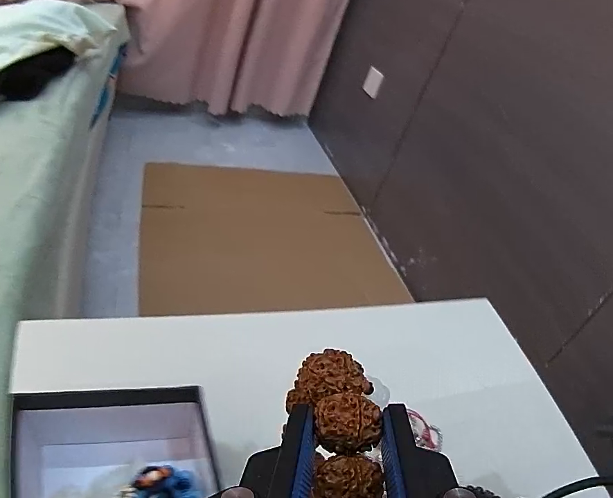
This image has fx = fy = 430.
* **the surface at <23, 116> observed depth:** 50.3 centimeters.
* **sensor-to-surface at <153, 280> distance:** 92.6 centimeters.
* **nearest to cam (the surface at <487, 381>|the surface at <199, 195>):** The surface at <487, 381>.
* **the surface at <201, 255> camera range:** 103.0 centimeters.
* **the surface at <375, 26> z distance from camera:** 133.0 centimeters.
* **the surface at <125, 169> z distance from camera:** 123.8 centimeters.
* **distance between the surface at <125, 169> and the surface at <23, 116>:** 75.3 centimeters.
